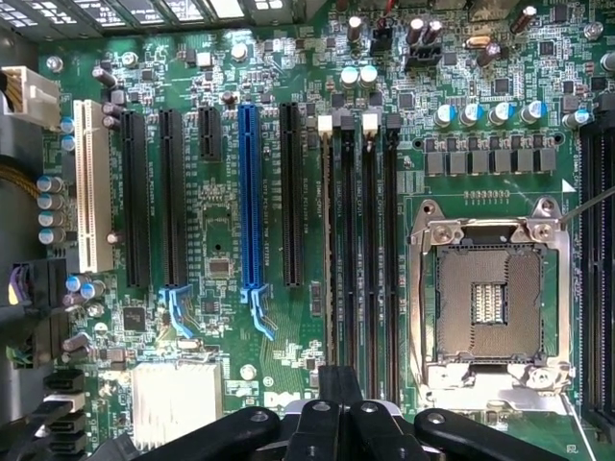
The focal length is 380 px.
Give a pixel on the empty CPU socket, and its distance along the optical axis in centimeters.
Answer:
(485, 302), 18.7 centimeters

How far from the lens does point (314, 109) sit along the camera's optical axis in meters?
0.191

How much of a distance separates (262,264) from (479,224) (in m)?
0.110

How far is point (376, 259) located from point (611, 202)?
0.114 m

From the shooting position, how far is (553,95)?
0.595ft

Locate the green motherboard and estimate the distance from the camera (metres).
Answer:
[220, 193], 0.197 metres

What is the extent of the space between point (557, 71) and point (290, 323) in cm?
18.1

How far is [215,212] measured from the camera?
0.198 meters

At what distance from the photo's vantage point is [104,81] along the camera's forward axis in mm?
193

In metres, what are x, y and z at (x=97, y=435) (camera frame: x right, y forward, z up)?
(-0.115, 0.206, -0.111)

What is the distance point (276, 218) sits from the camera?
0.195 meters

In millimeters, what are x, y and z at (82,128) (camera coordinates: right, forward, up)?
(-111, 185, 53)

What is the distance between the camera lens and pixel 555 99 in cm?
18.1

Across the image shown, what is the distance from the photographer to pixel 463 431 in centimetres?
8.7

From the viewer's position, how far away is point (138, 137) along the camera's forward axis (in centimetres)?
19.3

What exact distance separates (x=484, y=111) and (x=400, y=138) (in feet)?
0.141
